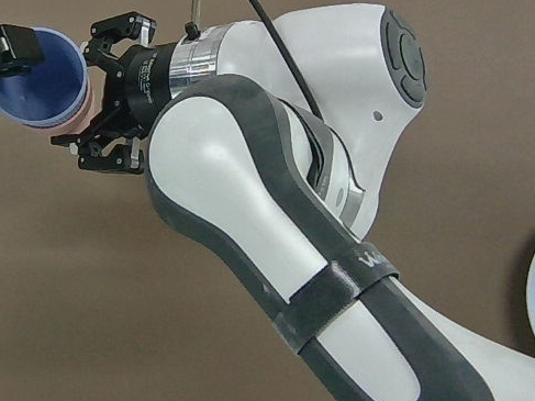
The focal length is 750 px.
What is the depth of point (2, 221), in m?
0.84
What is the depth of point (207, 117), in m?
0.43
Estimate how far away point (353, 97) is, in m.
0.49
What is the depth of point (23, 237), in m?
0.85
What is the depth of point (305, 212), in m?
0.39
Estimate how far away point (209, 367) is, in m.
0.83
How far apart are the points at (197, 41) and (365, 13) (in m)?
0.13
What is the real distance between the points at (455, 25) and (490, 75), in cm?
7.0
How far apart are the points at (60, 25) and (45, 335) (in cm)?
35.3
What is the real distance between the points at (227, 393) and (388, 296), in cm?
50.7
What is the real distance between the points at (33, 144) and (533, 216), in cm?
57.1
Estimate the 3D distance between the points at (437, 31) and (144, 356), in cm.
50.1
